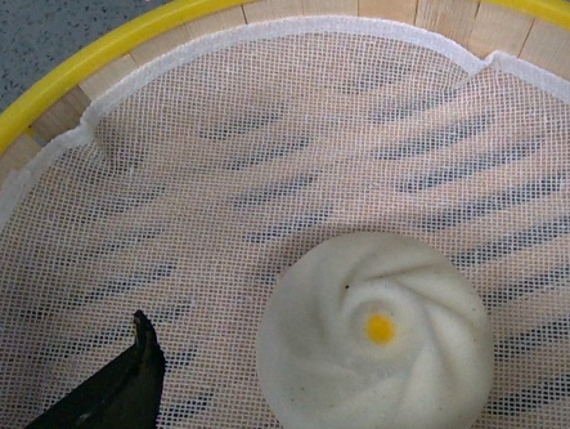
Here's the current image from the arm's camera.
From the spot at x=538, y=291, how far is the spot at x=4, y=126?
A. 33 centimeters B. 15 centimeters C. 22 centimeters D. 10 centimeters
Answer: B.
Camera-to-spot at x=538, y=291 range?
A. 14 centimeters B. 29 centimeters C. 61 centimeters D. 7 centimeters
Answer: A.
Estimate depth: the spot at x=187, y=206.
A. 9 centimeters B. 16 centimeters C. 3 centimeters D. 5 centimeters
Answer: B.
how far the spot at x=328, y=289 from the spot at x=187, y=206
A. 7 centimeters B. 3 centimeters
Answer: A.
Tell which is farther away: the spot at x=532, y=200 or the spot at x=328, y=289.
A. the spot at x=328, y=289 B. the spot at x=532, y=200
Answer: B.
Let me know whether the spot at x=4, y=126 is farther from the camera than 11 centimeters.
A. Yes B. No
Answer: A.
